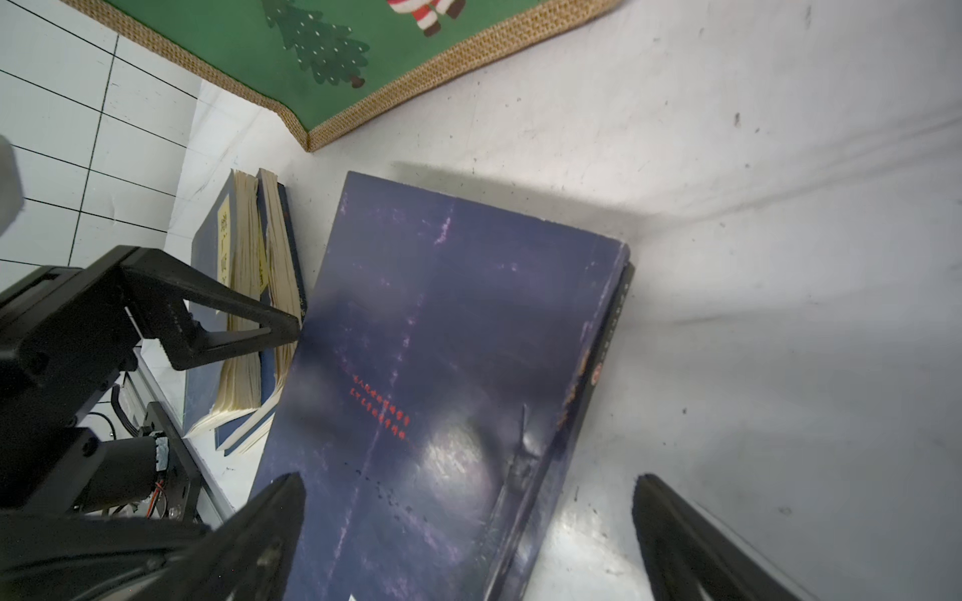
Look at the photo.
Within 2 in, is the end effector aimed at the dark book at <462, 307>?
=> yep
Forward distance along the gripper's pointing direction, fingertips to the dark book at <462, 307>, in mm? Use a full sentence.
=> The forward distance from the fingertips along the gripper's pointing direction to the dark book at <462, 307> is 57 mm.
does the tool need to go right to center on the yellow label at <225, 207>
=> nope
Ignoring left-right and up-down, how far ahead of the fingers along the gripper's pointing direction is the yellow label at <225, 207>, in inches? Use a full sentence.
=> To be level with the yellow label at <225, 207>, the gripper must still advance 8.8 in.
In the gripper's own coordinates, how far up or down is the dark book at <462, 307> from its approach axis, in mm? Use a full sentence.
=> In gripper coordinates, the vertical correction needed to align with the dark book at <462, 307> is 25 mm up.
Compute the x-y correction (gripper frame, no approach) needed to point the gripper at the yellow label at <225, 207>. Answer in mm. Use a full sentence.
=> Aligning the claw with the yellow label at <225, 207> in the gripper's own frame takes 207 mm to the left and 26 mm up.
